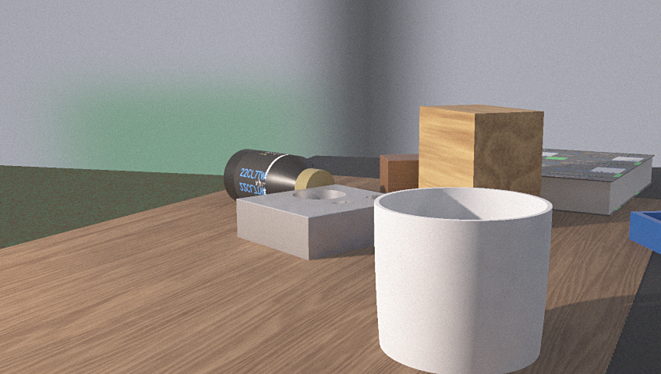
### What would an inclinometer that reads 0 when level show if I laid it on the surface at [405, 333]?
86 degrees

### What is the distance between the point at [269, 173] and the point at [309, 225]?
13.2 cm

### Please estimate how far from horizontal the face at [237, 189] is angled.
72 degrees

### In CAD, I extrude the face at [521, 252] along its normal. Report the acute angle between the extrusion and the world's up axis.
89 degrees

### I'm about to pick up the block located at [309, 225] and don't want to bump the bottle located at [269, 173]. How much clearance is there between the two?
0.3 cm

